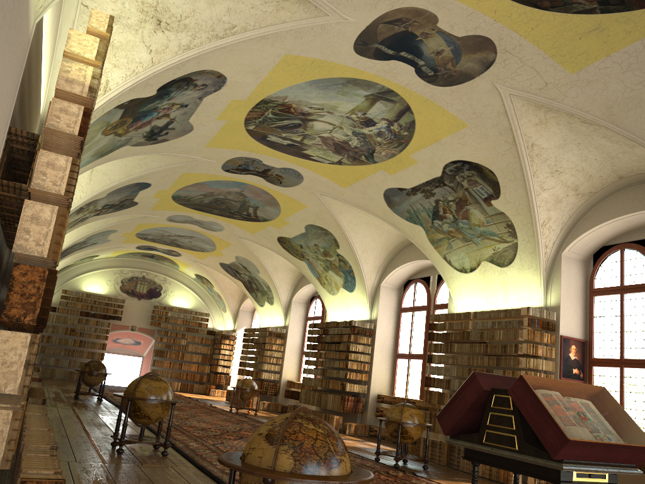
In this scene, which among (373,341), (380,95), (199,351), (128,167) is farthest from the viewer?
(199,351)

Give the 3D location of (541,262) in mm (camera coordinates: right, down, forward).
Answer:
(5168, 220, 13186)

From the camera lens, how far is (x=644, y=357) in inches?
467

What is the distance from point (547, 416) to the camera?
17.1 ft

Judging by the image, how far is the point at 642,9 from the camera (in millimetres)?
7926

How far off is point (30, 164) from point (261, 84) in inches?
241

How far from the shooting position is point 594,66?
9.14 m

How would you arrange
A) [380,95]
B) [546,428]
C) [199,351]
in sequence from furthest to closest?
1. [199,351]
2. [380,95]
3. [546,428]

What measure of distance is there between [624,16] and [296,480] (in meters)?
7.99

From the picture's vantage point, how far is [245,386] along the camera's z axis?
22.1 metres

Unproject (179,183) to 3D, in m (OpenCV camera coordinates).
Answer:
(-4.59, -2.24, 17.89)

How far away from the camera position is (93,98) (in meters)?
5.10

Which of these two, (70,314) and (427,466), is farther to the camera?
(70,314)

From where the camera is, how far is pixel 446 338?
14.8 metres

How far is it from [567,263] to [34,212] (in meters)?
11.9

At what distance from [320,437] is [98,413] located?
13612 millimetres

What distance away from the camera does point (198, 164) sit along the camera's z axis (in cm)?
1612

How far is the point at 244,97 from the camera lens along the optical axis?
11.6 meters

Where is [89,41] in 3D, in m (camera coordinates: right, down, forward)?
(-2.15, -1.95, 5.16)

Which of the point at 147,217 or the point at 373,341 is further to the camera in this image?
the point at 147,217

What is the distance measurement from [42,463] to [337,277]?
16.4 m

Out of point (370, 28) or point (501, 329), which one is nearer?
point (370, 28)

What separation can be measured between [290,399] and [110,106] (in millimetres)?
19546
